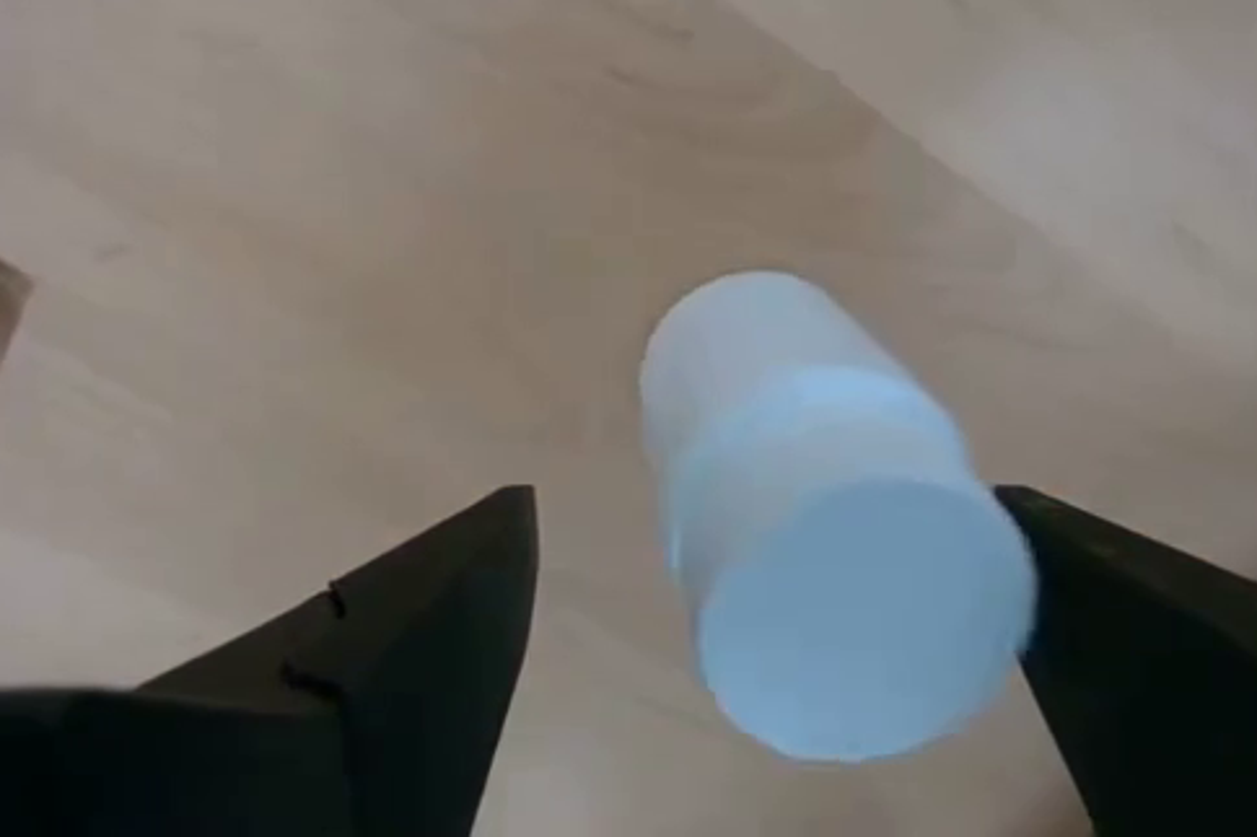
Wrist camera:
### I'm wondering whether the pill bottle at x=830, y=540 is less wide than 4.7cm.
Yes.

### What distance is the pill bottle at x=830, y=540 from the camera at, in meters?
0.083m.

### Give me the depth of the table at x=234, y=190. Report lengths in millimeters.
131mm.

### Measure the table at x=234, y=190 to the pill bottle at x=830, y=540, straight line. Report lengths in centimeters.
10.7cm.

